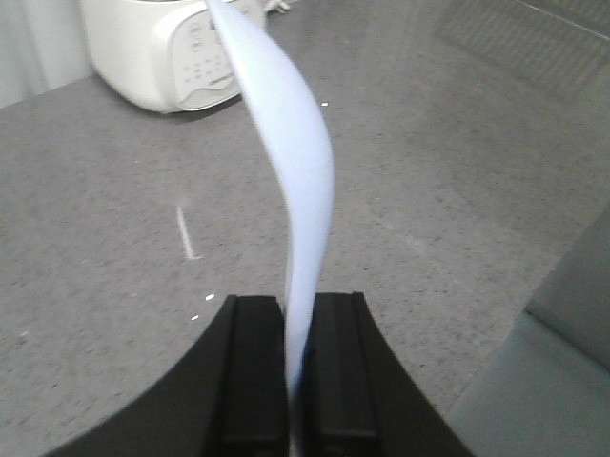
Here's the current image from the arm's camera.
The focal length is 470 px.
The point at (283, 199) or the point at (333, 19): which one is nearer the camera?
The point at (283, 199) is in front.
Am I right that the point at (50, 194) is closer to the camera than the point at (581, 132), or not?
yes
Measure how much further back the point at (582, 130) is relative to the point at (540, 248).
Looks like 16.4 cm.
